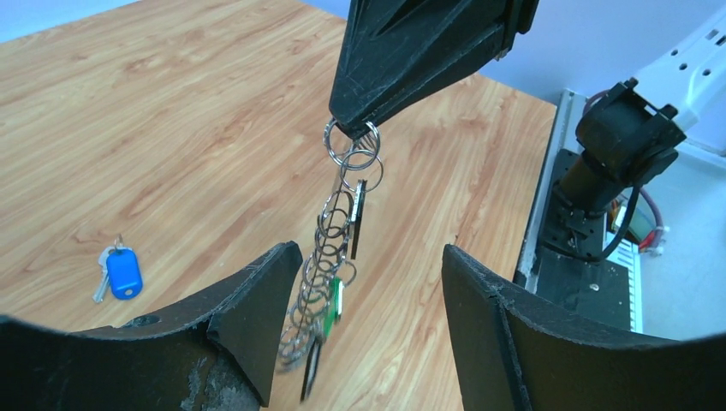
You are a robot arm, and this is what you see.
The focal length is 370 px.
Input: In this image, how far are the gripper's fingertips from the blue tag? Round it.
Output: 27cm away.
